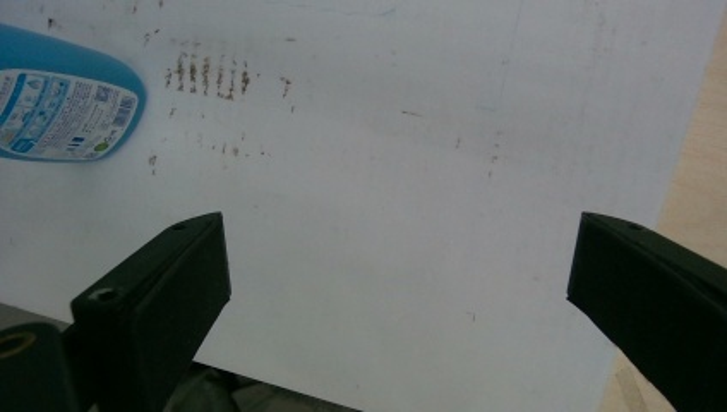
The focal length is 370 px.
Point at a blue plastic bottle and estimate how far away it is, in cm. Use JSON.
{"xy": [71, 91], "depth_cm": 23.8}
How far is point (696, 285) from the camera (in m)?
0.065
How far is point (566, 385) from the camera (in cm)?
27.3
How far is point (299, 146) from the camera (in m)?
0.285
